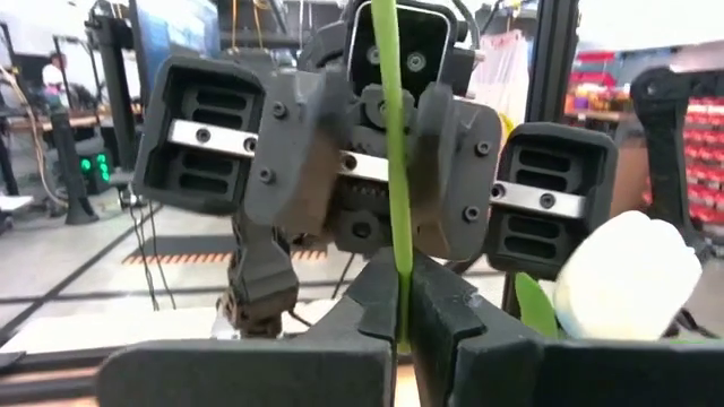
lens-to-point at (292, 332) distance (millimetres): 545
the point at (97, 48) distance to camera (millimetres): 937
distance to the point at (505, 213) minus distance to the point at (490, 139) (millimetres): 23
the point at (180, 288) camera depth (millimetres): 2280
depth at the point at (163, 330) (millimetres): 567
